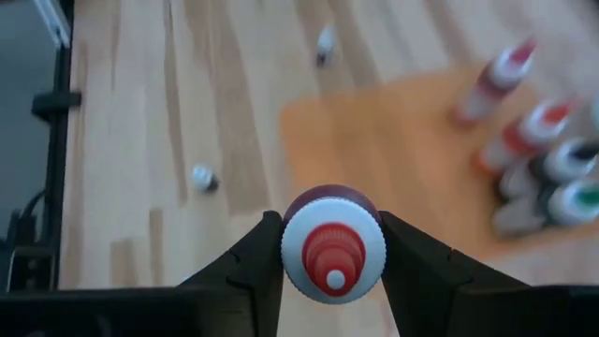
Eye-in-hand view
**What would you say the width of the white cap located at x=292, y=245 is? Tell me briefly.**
Roughly 28 millimetres.

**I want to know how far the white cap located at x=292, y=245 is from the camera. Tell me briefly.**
Approximately 81 millimetres.

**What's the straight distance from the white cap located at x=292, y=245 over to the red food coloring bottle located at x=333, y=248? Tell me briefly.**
Just about 12 millimetres.

